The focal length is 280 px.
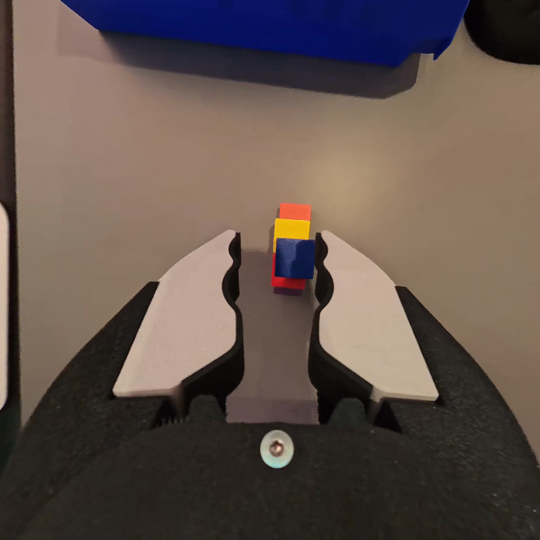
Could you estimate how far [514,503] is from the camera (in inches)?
1.90

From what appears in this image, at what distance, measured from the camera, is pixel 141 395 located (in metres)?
0.06

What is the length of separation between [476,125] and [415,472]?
10.84 inches

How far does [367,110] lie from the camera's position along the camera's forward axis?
228 millimetres

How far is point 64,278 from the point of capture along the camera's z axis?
0.28 meters

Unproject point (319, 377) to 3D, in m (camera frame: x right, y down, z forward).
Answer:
(0.013, 0.028, 0.076)

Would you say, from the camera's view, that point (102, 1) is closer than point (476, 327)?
Yes

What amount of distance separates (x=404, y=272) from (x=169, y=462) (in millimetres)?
240

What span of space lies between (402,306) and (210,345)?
0.06 metres

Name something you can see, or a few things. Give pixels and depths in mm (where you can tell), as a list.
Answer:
- purple cube (286, 291)
- blue cube (295, 259): 179 mm
- yellow cube (291, 230): 201 mm

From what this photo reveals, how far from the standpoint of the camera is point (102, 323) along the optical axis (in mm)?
283

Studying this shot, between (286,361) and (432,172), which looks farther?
(286,361)

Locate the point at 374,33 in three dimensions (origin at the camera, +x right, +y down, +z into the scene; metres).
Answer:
(0.071, -0.161, 0.177)

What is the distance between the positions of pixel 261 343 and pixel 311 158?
17.4 cm

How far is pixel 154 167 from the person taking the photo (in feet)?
0.83

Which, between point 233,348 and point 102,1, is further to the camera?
point 102,1

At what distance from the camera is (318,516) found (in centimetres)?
4.4

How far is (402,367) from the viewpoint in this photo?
0.07 metres
